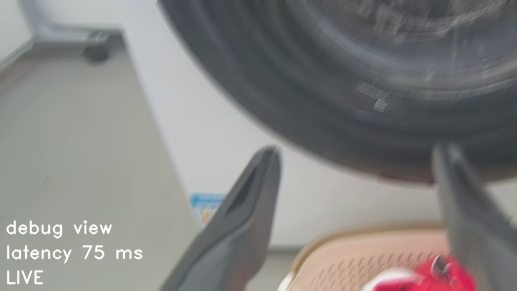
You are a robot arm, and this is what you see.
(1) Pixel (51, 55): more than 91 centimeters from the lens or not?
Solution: Yep.
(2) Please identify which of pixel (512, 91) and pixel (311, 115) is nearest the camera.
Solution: pixel (512, 91)
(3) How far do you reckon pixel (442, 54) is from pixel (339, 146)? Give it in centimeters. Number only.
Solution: 14.9
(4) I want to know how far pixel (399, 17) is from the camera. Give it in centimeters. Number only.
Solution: 37.5
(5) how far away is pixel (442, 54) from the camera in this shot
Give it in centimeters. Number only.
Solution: 37.8
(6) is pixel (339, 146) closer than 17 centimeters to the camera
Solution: Nope.
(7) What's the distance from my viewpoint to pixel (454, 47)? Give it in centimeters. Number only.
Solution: 37.1
